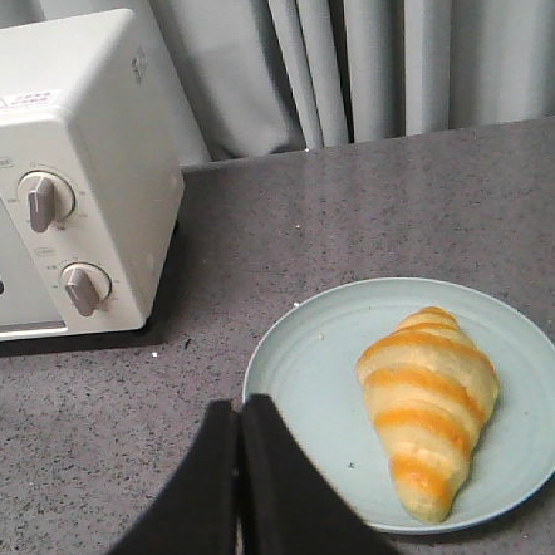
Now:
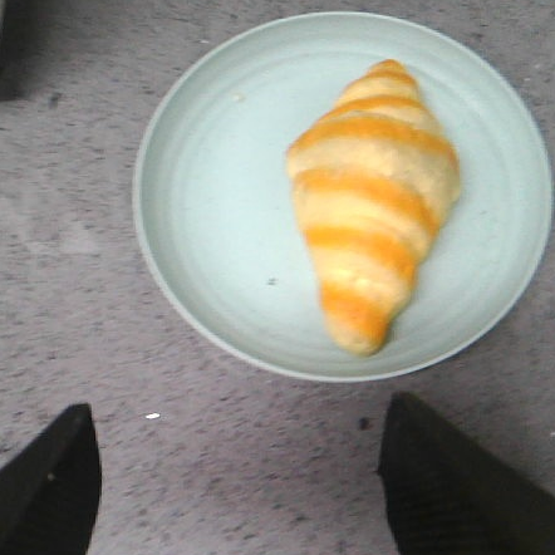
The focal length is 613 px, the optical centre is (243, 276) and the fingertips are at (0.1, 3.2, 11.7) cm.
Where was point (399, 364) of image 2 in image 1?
[463, 523]
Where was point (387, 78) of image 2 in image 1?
[430, 314]
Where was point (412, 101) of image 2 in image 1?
[450, 327]
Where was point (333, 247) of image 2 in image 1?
[396, 425]
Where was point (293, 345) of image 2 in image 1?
[372, 515]
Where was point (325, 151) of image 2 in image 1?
[383, 356]
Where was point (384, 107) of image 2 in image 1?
[428, 329]
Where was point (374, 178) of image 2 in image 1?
[422, 372]
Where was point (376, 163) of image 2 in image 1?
[422, 361]
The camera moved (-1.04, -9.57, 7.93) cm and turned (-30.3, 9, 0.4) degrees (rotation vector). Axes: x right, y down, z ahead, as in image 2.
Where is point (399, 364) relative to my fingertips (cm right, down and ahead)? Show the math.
Match in image 1: (463, 523)
Lens distortion: small
With the camera's turn undone = (463, 523) rotated by (30.3, -9, -0.4) degrees = (348, 181)
Parallax in y = 181 - 364 = -183 px
Pixels from centre = 181 - 276 = -95 px
Depth = (focal length * move down - pixels from centre * move ahead) / parallax = (613 * (-9.57) - (-95) * 7.93) / (-183) = (-5866.41 - (-753.35)) / (-183) = -5113.06 / (-183) = 27.9 cm
Right of the camera = (x - centre x) * depth / focal length = (399 - 243) * 27.9 / 613 = 7.1 cm
Down from the camera = (y - centre y) * depth / focal length = (364 - 276) * 27.9 / 613 = 4.0 cm
From the fingertips = (right, down, depth) - fingertips = (7.1, 4.0, 27.9) - (0.1, 3.2, 11.7) = (7.0, 0.8, 16.2) cm
Would the fingertips close on that exact spot? no
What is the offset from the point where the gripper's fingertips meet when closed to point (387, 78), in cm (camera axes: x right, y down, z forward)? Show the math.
Match in image 1: (430, 314)
Lens distortion: small
With the camera's turn undone = (430, 314) rotated by (30.3, -9, -0.4) degrees = (341, -30)
Parallax in y = -30 - 78 = -108 px
Pixels from centre = -30 - 276 = -306 px
Depth = (focal length * move down - pixels from centre * move ahead) / parallax = (613 * (-9.57) - (-306) * 7.93) / (-108) = (-5866.41 - (-2426.58)) / (-108) = -3439.83 / (-108) = 31.9 cm
Right of the camera = (x - centre x) * depth / focal length = (387 - 243) * 31.9 / 613 = 7.5 cm
Down from the camera = (y - centre y) * depth / focal length = (78 - 276) * 31.9 / 613 = -10.3 cm
From the fingertips = (right, down, depth) - fingertips = (7.5, -10.3, 31.9) - (0.1, 3.2, 11.7) = (7.4, -13.5, 20.2) cm
Would the fingertips close on that exact spot? no
